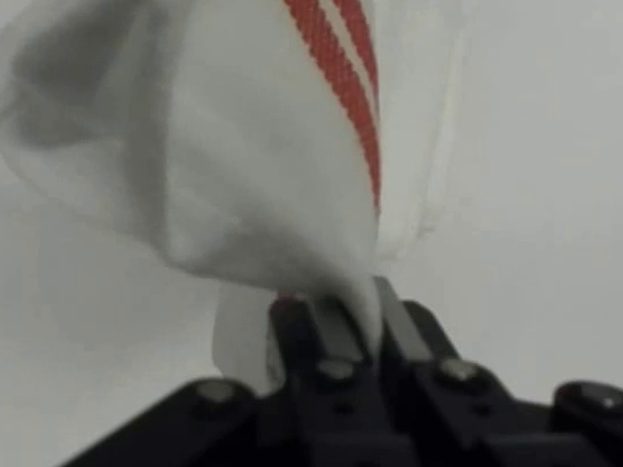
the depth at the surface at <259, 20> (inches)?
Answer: Close to 5.7 in.
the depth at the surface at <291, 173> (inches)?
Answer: Close to 6.0 in.
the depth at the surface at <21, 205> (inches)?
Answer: Close to 15.3 in.
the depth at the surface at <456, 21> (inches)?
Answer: Close to 18.3 in.
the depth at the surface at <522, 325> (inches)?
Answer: Close to 21.4 in.
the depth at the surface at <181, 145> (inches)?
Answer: Close to 5.6 in.
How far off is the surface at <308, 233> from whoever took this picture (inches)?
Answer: About 6.1 in from the camera.
